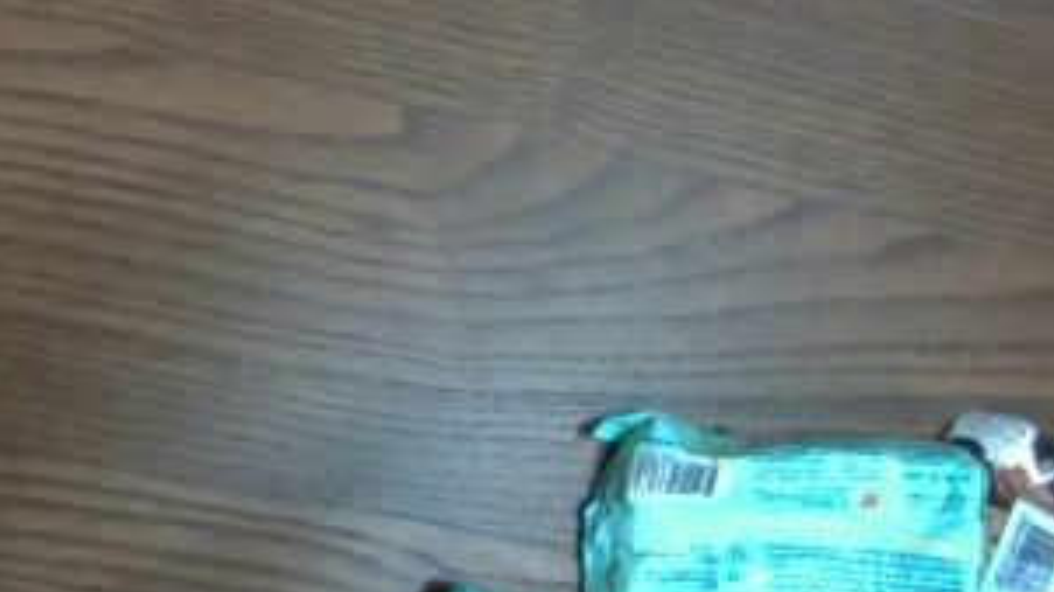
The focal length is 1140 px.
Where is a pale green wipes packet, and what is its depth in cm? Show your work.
Position in the image: (782, 555)
Opposite edges: (586, 540), (982, 558)
Span in pixels = sqrt((982 - 586)^2 + (558 - 540)^2) = 396 px
Actual span: about 11.5 cm
Distance from the camera = focal length * actual span / span in pixels = 1140 * 11.5 / 396 = 33.1 cm
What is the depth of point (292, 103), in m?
0.337
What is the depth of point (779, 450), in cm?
33.6
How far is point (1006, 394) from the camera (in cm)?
37.5
